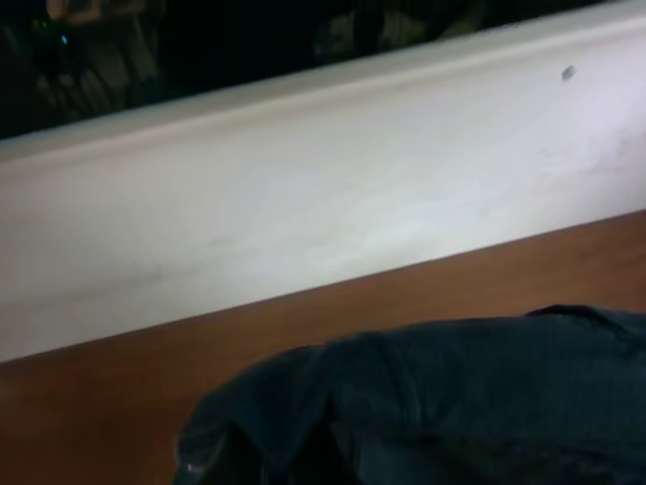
### How much farther from the camera is the point at column 105, row 385 than the point at column 366, row 104, in inches? Number only.
4.9

